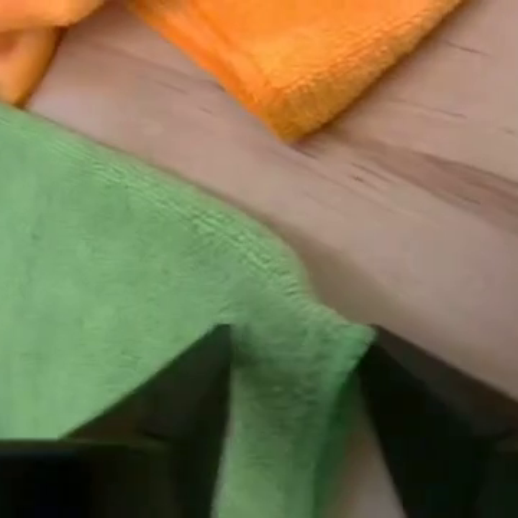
**Does the robot need to move its hand up or down, as its camera sees things, to point at the orange towel at [295, 52]?**
up

**From where this photo was taken, how far away is the green towel at [58, 265] in cm? Number only.**
17.2

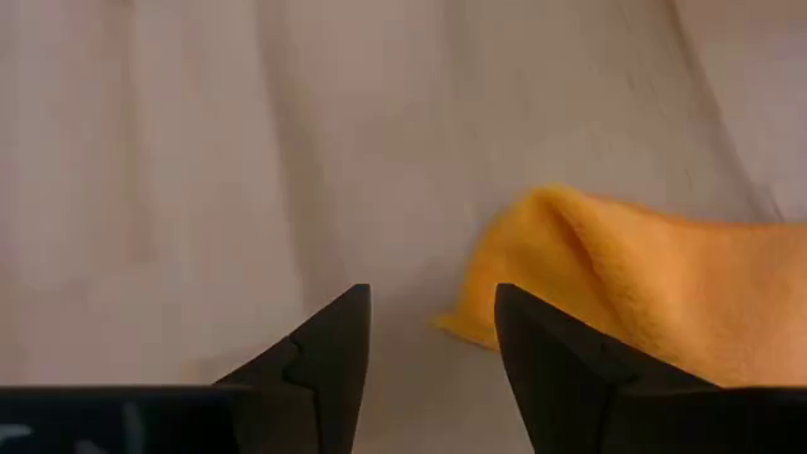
**From where this photo was taken, how far away is the soft orange microfiber towel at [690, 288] in cm? Number only.**
11.8

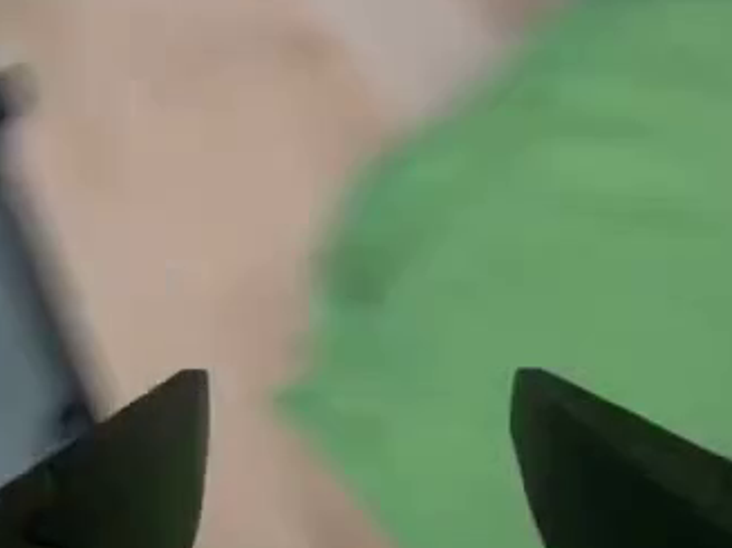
**From where this photo was taken, how far away is the green towel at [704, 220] in cm? Number only.**
18.8

